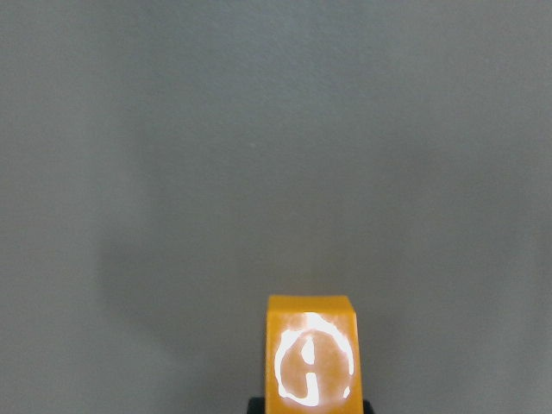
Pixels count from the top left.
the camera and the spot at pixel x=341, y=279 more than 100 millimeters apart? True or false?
true
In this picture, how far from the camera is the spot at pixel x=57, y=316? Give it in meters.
0.170 meters
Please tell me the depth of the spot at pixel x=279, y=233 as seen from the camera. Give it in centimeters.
17.0 centimeters
